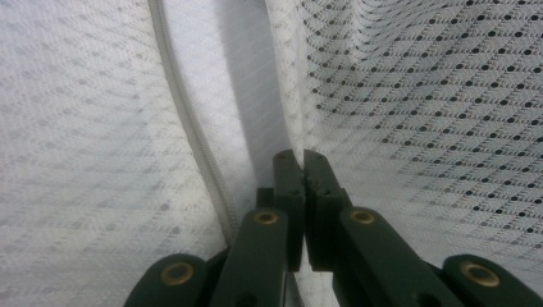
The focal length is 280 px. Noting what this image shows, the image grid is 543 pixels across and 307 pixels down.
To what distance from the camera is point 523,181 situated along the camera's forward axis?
0.107 m

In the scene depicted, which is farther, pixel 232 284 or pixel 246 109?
pixel 246 109

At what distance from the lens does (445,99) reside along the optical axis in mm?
113

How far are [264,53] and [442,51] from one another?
76 millimetres

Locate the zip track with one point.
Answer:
[192, 140]

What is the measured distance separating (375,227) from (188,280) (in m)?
0.045

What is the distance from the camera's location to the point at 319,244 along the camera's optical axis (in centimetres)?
8.3

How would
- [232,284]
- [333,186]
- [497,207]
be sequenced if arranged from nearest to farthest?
1. [232,284]
2. [333,186]
3. [497,207]

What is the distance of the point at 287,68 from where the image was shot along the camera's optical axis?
11.9cm

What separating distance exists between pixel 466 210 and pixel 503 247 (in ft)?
0.063

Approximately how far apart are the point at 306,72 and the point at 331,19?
0.084 feet

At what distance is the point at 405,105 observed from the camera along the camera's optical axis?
0.124 m

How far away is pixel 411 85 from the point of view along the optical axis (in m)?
0.121

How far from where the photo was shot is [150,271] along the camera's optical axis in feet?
0.188

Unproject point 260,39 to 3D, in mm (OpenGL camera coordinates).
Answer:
(-5, 54, -131)

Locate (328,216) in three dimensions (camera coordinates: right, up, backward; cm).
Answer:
(1.7, -1.8, -8.1)

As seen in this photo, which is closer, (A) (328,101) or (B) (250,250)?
(B) (250,250)

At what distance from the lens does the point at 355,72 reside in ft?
0.446
